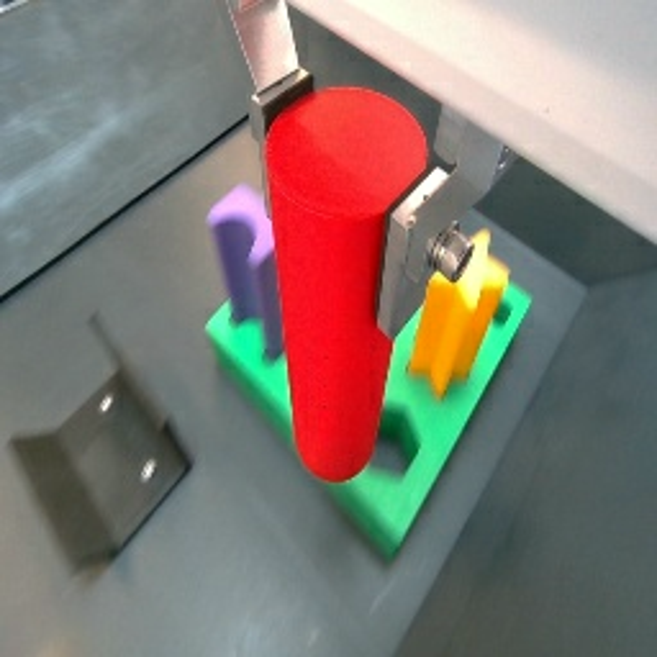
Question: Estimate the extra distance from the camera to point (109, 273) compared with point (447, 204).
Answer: 15.0 in

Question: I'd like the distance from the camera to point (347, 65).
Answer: 22.2 in

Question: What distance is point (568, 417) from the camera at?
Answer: 13.8 in

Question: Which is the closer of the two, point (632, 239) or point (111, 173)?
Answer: point (632, 239)

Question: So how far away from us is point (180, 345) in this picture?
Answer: 17.3 in

